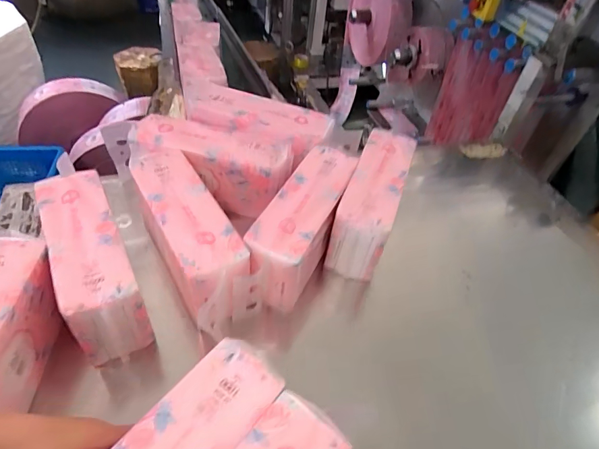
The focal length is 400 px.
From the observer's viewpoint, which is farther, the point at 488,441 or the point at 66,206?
the point at 488,441

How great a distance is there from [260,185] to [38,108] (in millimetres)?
1520

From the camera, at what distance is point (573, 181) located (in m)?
1.375

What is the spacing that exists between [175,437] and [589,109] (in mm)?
1587

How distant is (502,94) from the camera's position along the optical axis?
1.407 m

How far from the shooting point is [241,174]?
669 millimetres

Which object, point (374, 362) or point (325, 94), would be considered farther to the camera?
point (325, 94)

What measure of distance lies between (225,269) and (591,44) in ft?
3.801

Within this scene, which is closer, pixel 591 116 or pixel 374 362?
pixel 374 362

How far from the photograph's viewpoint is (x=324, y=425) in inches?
15.06

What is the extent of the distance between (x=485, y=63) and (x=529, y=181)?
520 mm

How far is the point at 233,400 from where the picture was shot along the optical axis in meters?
0.393

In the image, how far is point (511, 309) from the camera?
0.810 meters

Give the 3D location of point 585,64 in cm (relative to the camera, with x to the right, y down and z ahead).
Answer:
(79.2, -44.4, 110.6)

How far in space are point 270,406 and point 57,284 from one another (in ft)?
0.938

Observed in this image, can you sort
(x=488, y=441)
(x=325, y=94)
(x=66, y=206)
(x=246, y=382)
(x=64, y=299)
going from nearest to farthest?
(x=246, y=382)
(x=64, y=299)
(x=66, y=206)
(x=488, y=441)
(x=325, y=94)

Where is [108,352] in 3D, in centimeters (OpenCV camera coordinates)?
(-24.8, 16.6, 51.8)

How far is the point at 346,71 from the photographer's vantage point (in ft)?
8.384

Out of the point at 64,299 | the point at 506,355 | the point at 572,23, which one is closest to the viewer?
the point at 64,299

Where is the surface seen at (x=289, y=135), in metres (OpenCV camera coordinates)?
(-0.018, -0.155, 0.697)

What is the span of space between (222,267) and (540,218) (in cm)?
106.7

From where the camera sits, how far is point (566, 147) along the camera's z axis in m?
1.345

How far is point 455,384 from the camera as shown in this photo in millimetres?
766
